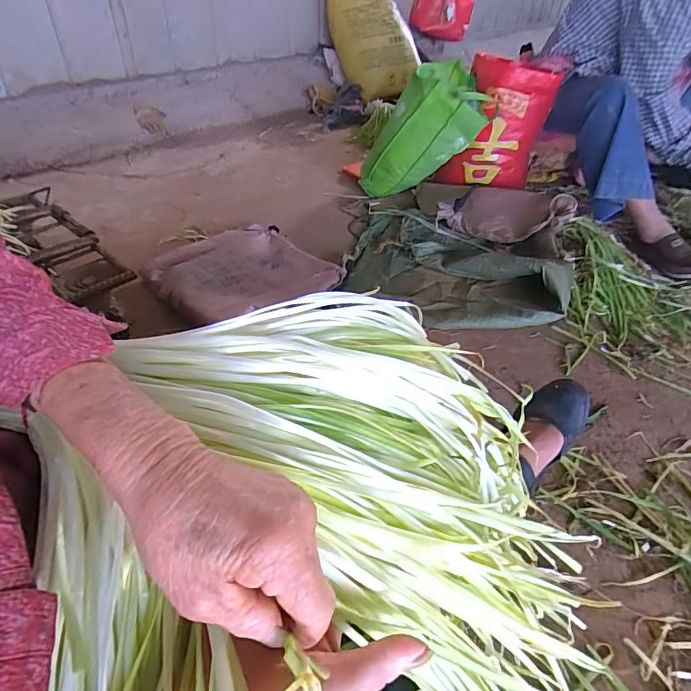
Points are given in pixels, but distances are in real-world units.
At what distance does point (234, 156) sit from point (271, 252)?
2.398ft

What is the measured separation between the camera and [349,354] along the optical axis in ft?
1.108

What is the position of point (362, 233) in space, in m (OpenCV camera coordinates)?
(0.045, -0.307, 1.227)

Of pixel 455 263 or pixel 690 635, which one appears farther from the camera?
pixel 455 263

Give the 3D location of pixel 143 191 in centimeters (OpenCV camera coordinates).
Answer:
(-64.5, -49.2, 143.0)

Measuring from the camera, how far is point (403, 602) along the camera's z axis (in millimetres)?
256

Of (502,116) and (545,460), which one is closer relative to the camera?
(545,460)

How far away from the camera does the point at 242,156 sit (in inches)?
63.07

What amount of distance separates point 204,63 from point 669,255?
2037mm

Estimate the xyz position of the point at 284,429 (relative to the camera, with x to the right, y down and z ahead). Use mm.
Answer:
(-40, 54, 292)

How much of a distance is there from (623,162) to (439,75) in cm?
54.3

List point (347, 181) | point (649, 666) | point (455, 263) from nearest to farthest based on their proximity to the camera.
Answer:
1. point (649, 666)
2. point (455, 263)
3. point (347, 181)

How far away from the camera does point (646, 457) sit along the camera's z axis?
2.357 feet

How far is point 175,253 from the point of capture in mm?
1071

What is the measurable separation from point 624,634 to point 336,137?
1.790 metres

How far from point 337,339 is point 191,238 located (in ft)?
3.093

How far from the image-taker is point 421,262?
1115 millimetres

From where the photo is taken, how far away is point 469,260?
1.066 meters

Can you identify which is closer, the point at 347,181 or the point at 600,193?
the point at 600,193

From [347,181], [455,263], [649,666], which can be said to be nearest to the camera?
[649,666]

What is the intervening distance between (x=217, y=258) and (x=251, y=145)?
0.893 metres

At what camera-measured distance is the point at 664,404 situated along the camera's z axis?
0.801 meters

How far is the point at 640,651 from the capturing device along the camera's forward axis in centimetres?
51.7
